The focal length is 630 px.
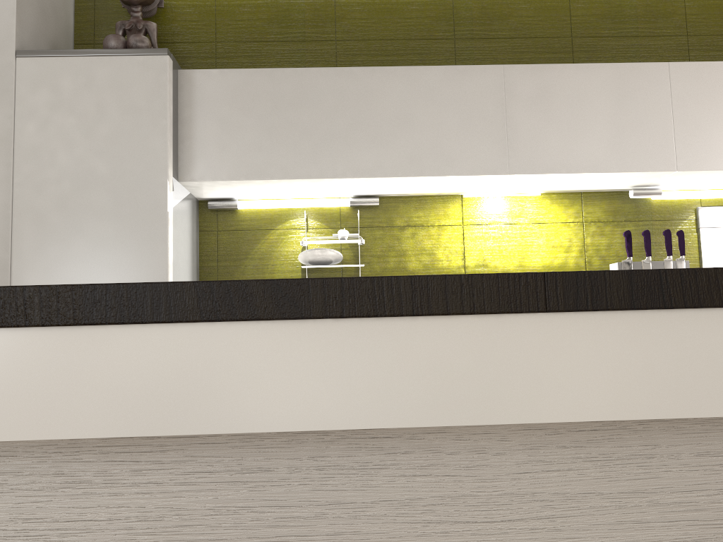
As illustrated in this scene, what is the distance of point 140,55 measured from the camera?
2224 millimetres

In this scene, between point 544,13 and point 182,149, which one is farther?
point 544,13

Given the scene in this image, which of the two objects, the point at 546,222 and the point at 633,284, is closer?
the point at 633,284

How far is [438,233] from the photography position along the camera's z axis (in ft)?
8.75

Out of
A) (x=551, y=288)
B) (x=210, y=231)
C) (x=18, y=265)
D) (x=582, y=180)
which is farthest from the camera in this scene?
(x=210, y=231)

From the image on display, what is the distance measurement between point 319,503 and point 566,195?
2076 mm

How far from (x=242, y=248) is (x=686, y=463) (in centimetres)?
197

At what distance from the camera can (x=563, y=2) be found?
9.13 ft

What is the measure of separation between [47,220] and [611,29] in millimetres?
2447

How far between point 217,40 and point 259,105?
578 millimetres

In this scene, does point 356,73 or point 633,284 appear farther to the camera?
point 356,73

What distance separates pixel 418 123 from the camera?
237cm

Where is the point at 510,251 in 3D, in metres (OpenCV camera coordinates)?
(0.64, -0.08, 2.67)

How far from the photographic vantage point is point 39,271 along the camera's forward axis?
214 cm

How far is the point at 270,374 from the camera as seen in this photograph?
803 mm

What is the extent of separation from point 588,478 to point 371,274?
1.70 meters

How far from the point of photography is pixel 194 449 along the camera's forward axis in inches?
38.9

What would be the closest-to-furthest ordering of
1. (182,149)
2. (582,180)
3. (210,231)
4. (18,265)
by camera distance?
(18,265) < (182,149) < (582,180) < (210,231)

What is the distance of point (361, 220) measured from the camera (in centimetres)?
266

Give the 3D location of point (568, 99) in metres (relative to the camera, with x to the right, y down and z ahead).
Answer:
(0.79, -0.65, 2.39)

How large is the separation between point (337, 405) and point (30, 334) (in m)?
0.40

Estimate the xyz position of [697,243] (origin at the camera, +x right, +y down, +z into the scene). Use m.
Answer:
(1.45, -0.12, 2.70)

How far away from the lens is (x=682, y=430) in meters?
1.02
